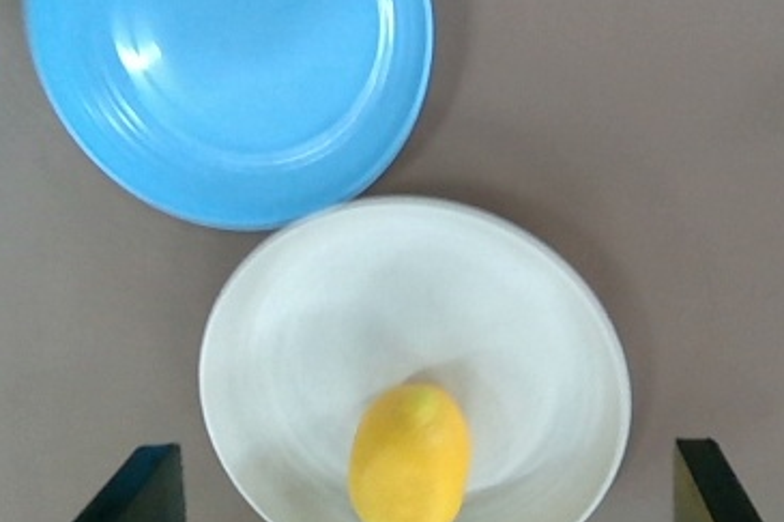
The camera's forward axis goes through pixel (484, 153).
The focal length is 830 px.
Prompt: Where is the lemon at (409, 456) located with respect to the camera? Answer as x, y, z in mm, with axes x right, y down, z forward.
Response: [-36, 147, 402]

